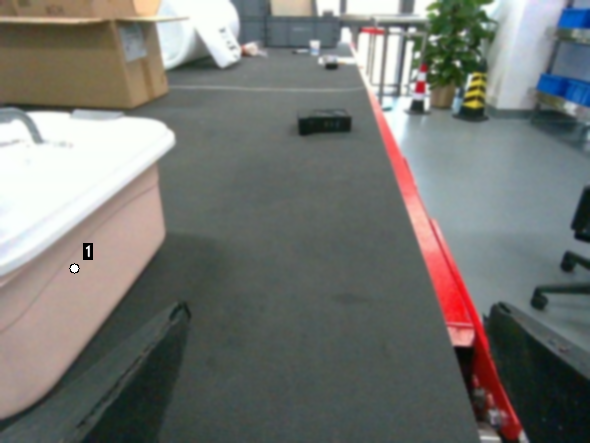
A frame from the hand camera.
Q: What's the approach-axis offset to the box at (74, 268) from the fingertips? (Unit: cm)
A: 17.2
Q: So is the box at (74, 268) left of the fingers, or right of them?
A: left
